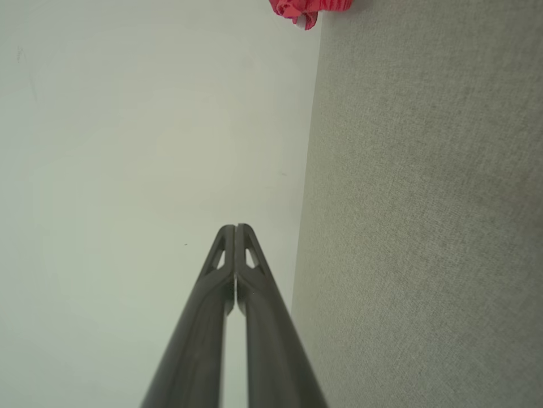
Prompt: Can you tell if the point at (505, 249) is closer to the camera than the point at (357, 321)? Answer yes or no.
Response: yes

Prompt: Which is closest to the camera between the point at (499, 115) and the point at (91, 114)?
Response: The point at (499, 115), I think.

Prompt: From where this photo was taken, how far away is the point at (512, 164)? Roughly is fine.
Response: The point at (512, 164) sits about 13 centimetres away.

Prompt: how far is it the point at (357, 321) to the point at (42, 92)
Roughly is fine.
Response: Estimated: 60 centimetres.

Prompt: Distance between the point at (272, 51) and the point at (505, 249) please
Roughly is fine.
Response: Somewhere around 53 centimetres.

